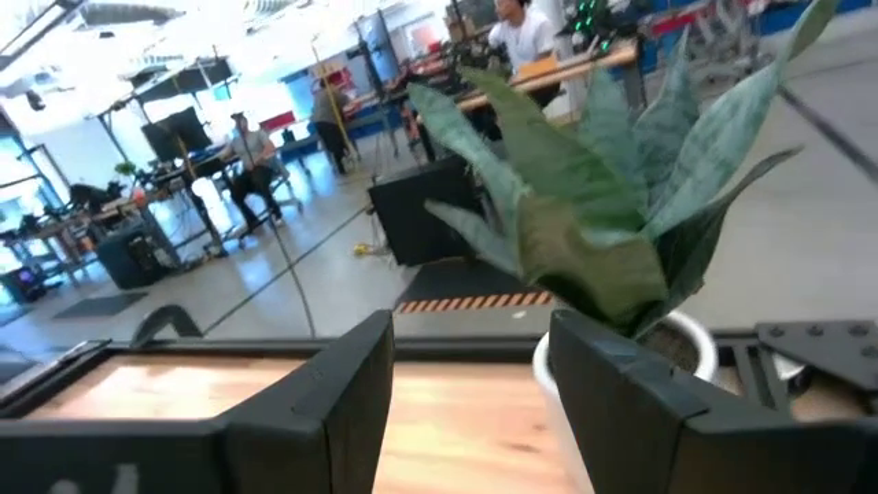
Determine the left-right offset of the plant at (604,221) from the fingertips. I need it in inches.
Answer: right: 2.5 in
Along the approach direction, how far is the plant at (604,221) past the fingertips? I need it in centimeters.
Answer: 9.2 cm
